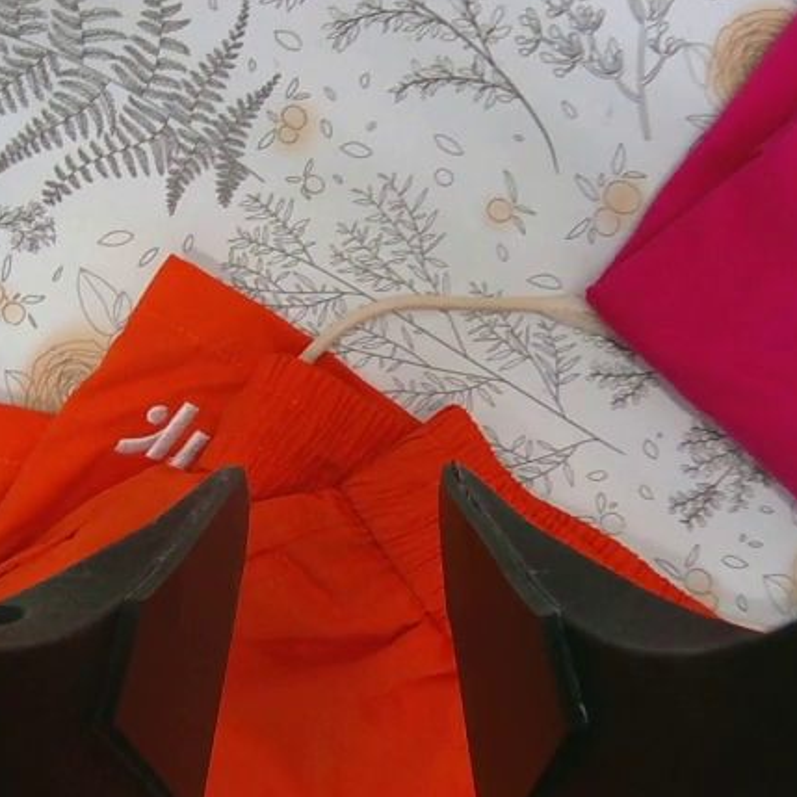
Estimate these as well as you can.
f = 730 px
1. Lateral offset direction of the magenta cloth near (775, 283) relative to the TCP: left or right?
Right!
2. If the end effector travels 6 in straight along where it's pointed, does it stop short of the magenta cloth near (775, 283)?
no
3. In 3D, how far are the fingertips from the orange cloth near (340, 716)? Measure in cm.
About 11.1 cm straight-line.
